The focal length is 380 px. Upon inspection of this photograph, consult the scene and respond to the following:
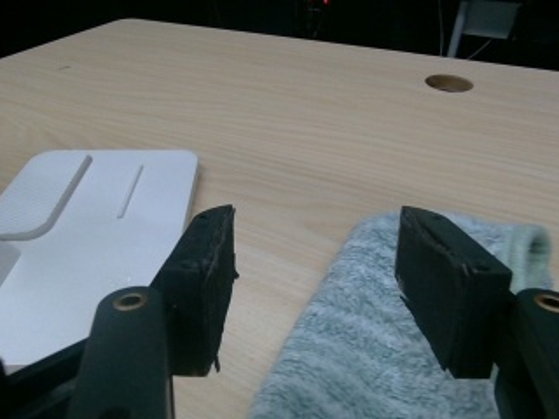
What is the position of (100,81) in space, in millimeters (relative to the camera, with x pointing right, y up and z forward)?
(-205, 147, 434)

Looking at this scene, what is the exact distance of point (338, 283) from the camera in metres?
0.171

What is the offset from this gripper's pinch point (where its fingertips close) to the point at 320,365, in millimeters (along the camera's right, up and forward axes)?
(6, -53, 31)

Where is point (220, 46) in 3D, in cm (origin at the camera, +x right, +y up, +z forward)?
(-8.0, 22.4, 51.8)

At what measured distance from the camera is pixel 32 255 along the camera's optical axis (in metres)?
0.214

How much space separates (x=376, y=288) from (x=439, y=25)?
1.980 metres

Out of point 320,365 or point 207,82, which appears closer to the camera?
point 320,365

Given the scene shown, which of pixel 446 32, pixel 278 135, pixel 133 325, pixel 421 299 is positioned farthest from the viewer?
pixel 446 32

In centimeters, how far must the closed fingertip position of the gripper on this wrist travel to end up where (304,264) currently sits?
10.7

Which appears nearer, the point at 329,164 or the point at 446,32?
the point at 329,164

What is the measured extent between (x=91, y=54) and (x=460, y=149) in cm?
47.3

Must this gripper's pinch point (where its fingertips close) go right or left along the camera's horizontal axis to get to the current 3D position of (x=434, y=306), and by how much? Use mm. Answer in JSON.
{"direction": "right", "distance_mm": 22}

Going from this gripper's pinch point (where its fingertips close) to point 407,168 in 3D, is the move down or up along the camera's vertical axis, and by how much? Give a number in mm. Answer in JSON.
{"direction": "up", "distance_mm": 37}

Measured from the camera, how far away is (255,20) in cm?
169.4

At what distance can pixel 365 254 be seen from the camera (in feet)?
0.582

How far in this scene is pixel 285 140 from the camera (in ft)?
1.053

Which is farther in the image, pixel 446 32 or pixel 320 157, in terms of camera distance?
pixel 446 32

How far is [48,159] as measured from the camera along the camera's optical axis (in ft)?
0.930

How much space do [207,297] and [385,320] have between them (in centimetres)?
10.6

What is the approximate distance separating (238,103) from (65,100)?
0.606 ft

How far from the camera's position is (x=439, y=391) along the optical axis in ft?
0.430

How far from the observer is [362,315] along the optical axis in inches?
6.22

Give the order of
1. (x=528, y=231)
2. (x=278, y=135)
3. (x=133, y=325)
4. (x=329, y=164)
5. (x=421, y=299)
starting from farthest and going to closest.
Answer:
(x=278, y=135), (x=329, y=164), (x=528, y=231), (x=421, y=299), (x=133, y=325)

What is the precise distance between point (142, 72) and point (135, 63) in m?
0.033

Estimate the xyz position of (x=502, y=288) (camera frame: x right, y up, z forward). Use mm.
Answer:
(40, -14, 68)

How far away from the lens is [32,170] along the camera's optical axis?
27.4 centimetres

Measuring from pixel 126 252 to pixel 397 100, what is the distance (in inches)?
11.46
